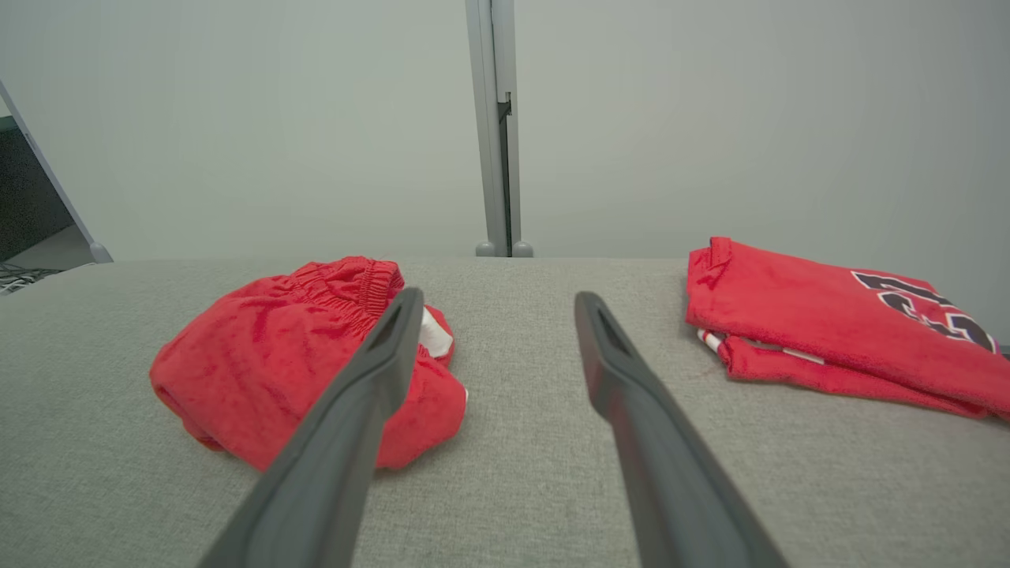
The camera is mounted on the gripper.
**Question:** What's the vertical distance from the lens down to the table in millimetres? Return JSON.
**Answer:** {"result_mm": 200}

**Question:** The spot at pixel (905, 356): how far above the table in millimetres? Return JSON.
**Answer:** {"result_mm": 18}

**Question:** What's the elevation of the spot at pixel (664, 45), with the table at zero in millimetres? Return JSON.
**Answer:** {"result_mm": 173}

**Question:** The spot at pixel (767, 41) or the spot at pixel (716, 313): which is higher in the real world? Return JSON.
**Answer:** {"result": "spot at pixel (767, 41)"}

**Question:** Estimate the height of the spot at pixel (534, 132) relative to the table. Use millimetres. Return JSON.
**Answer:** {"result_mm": 60}

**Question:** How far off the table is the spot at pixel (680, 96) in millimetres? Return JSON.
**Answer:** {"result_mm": 108}

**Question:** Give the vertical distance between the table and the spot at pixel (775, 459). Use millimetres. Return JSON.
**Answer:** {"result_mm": 0}

